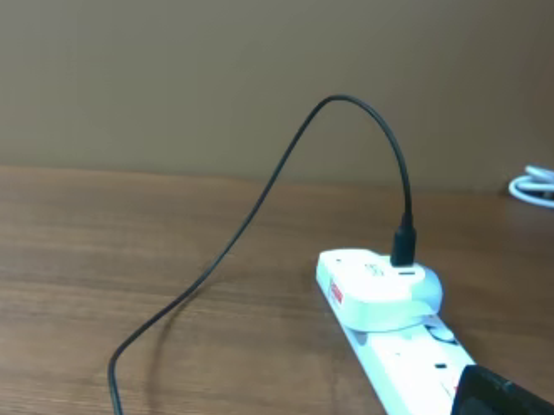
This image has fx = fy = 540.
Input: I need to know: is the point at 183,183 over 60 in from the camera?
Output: no
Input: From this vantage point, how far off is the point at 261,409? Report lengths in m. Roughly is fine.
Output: 0.34
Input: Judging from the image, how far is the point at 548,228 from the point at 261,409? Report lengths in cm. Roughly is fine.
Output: 40
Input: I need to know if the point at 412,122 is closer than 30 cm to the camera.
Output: no
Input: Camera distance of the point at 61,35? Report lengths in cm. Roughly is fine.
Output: 56
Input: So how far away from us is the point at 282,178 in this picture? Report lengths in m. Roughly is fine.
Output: 0.66
